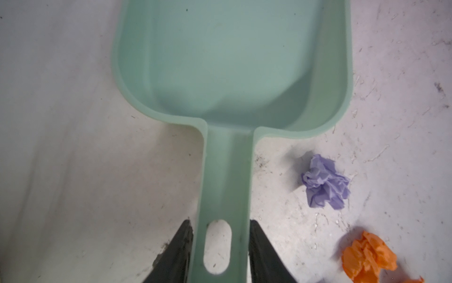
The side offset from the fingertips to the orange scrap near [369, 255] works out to 10 cm to the right.
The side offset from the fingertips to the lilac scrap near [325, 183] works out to 7 cm to the right.
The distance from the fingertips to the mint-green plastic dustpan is 10 cm.
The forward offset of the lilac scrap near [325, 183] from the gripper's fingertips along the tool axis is 2 cm.
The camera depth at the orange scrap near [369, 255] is 11 cm.
